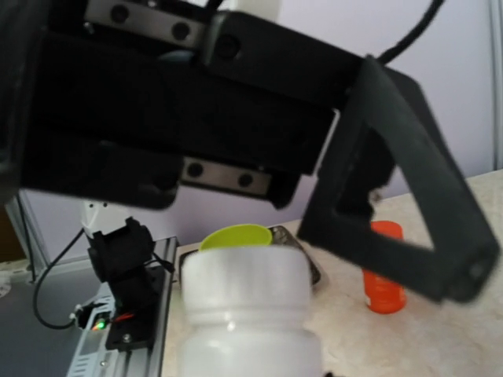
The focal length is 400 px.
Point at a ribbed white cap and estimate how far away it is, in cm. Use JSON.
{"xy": [252, 283], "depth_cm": 7.9}
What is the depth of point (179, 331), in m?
0.528
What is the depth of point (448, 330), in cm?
42.1
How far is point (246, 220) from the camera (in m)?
0.802
